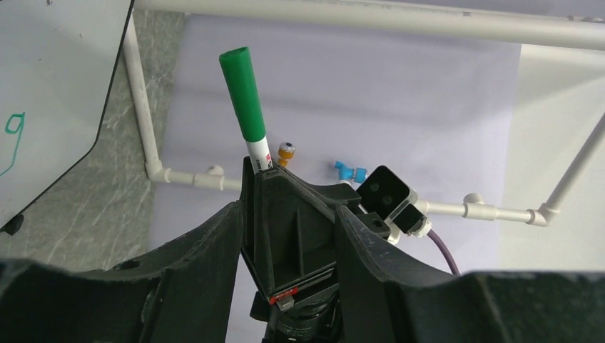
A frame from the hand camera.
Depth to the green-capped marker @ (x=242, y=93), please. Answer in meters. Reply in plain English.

Looking through the camera, the green-capped marker @ (x=242, y=93) is about 0.121 meters away.

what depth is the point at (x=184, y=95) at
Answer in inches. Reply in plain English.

The distance from the camera to the point at (x=184, y=95) is 32.1 inches.

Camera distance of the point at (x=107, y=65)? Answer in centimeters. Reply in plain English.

The estimated depth of the point at (x=107, y=65) from the camera is 36.6 centimeters.

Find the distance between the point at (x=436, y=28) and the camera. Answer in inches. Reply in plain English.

Seen from the camera, the point at (x=436, y=28) lies at a depth of 12.9 inches.

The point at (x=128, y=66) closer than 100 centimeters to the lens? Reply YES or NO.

YES

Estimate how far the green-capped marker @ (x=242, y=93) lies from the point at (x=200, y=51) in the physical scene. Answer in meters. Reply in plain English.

The real-world distance between the point at (x=200, y=51) and the green-capped marker @ (x=242, y=93) is approximately 0.808 meters.

